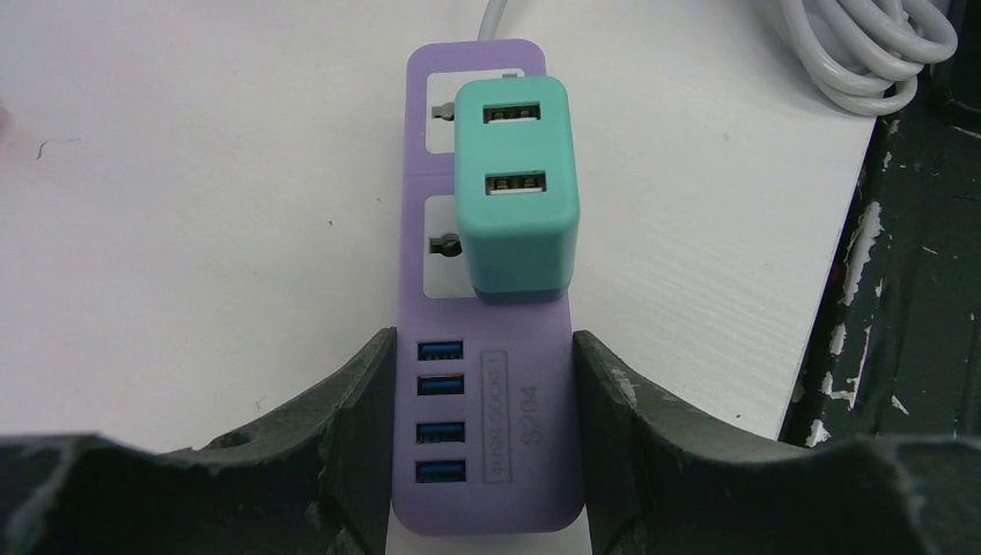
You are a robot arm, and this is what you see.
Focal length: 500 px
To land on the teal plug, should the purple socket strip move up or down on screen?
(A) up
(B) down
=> A
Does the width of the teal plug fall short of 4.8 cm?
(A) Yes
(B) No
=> A
